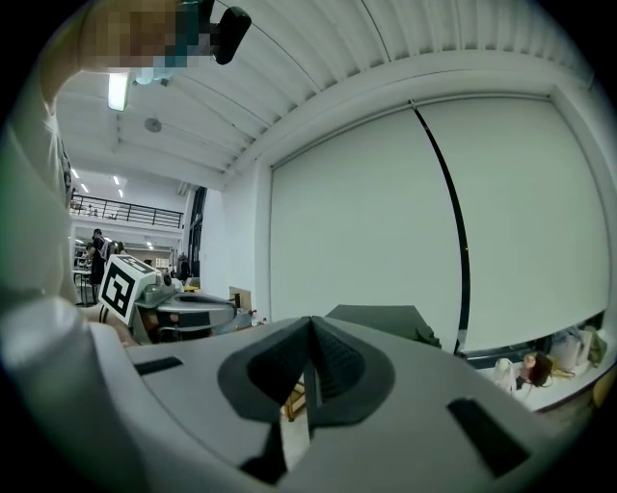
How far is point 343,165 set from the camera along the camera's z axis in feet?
4.030

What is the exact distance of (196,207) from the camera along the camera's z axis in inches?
202.01

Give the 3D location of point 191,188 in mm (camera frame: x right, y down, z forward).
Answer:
(-5706, -2747, 5445)

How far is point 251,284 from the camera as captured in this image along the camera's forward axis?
1.537 meters

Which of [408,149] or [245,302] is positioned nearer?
[408,149]

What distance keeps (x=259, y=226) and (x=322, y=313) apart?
3.804 ft

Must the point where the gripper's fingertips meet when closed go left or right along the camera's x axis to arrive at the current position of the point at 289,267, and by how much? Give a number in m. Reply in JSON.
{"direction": "left", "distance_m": 0.228}

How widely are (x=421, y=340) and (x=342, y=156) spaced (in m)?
1.456

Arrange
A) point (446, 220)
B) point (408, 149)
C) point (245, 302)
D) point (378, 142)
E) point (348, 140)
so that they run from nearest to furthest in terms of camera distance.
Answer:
point (446, 220)
point (408, 149)
point (378, 142)
point (348, 140)
point (245, 302)

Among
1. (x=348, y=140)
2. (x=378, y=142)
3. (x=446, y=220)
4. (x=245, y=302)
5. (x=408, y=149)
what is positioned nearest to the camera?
(x=446, y=220)

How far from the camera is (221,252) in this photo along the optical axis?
212.5 centimetres

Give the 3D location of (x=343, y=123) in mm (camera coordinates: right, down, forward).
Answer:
(316, -1239, 1198)

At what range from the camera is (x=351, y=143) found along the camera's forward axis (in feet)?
3.927

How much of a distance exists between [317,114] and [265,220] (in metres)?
1.299

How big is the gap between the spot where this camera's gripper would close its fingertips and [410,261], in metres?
1.028

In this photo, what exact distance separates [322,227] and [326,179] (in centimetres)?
47.7

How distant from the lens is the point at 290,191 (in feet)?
5.214

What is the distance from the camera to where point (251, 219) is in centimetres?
165.0

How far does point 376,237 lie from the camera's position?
1030mm

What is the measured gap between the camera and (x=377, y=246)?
102.0 centimetres

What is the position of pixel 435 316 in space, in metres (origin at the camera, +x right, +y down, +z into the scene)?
(0.820, 0.468, 0.745)

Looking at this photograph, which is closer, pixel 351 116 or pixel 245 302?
pixel 351 116

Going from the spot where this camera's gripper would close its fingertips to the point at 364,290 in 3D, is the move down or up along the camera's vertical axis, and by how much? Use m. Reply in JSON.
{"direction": "down", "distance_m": 0.281}

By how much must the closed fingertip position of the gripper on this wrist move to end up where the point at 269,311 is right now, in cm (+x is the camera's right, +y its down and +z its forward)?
(-49.0, 70.5, 146.6)

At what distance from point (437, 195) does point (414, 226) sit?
0.920 feet

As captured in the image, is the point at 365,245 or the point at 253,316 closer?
the point at 365,245

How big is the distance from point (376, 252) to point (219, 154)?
255.8 cm
